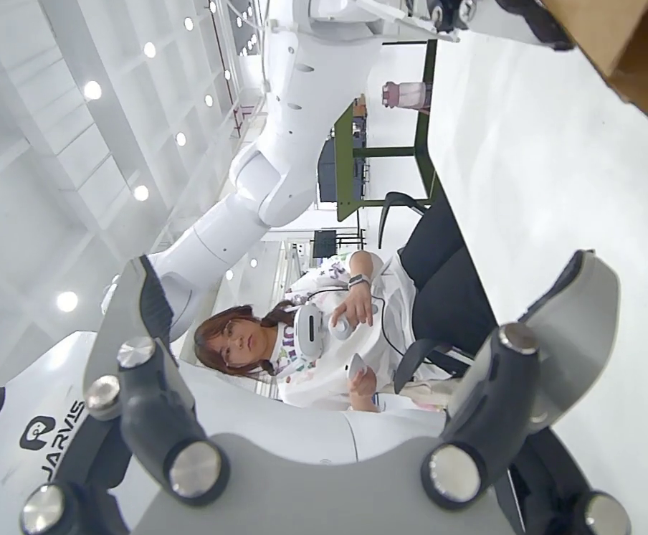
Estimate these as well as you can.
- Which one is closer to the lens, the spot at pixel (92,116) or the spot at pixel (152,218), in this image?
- The spot at pixel (92,116)
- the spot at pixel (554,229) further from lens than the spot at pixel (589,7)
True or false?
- True
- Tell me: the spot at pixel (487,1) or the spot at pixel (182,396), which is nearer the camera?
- The spot at pixel (182,396)
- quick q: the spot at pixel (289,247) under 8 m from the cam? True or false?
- True
